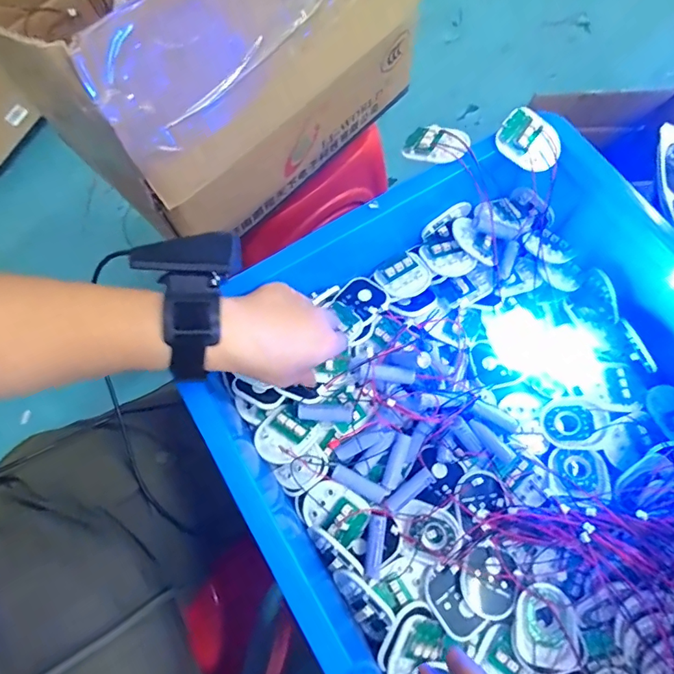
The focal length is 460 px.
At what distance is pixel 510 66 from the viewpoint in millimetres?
1216

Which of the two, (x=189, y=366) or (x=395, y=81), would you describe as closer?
(x=189, y=366)

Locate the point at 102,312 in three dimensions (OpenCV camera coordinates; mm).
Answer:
(-149, -16, 292)

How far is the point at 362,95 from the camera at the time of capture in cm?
48.7

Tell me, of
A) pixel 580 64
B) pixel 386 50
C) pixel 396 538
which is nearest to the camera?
pixel 396 538

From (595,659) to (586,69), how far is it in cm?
131.0

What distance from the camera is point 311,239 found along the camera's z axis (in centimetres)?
38.7

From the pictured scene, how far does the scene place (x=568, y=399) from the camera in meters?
0.435

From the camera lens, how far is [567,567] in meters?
0.393

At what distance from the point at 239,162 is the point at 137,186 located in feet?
0.294

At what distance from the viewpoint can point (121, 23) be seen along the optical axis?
275 millimetres

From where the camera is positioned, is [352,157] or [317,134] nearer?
[317,134]

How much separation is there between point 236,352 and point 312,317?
65 mm

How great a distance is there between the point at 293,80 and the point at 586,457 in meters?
0.422

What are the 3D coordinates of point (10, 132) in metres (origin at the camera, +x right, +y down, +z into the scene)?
(-0.878, -0.551, 1.236)

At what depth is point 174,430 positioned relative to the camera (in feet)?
1.414

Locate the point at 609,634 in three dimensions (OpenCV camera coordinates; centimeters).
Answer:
(22.7, 24.7, 38.3)

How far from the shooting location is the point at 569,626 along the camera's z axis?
1.222 ft

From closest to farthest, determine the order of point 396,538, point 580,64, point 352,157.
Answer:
point 396,538 → point 352,157 → point 580,64

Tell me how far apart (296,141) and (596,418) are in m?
0.385

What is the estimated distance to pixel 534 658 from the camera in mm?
364

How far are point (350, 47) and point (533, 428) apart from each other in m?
0.388

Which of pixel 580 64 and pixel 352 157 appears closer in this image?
pixel 352 157
